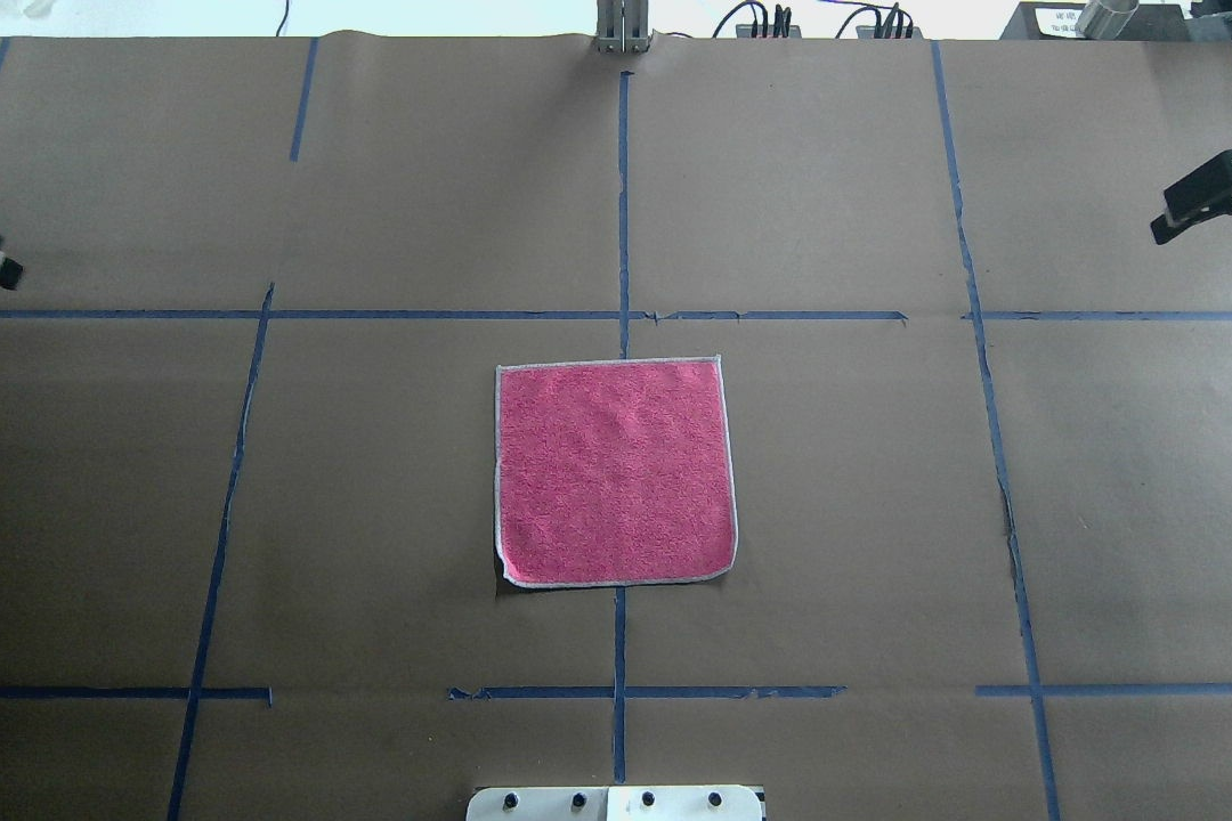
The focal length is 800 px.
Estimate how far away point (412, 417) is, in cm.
85.3
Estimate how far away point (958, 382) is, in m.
0.868
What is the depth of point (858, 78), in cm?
102.0
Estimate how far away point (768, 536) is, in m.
0.809
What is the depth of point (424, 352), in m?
0.880
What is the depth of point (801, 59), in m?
1.032
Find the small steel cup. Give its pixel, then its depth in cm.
(1099, 19), 107.7 cm
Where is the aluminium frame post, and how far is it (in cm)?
(622, 26), 99.2 cm
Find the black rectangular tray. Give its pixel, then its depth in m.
(1030, 21), 1.101 m
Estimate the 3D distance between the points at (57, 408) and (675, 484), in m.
0.664
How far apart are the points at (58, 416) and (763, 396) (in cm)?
75.4
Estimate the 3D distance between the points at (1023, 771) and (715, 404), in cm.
45.1
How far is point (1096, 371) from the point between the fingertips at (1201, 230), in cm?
22.4
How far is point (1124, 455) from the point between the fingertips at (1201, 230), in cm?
26.0
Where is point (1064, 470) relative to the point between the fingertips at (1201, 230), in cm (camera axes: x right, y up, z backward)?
-3.9, -21.7, -14.8
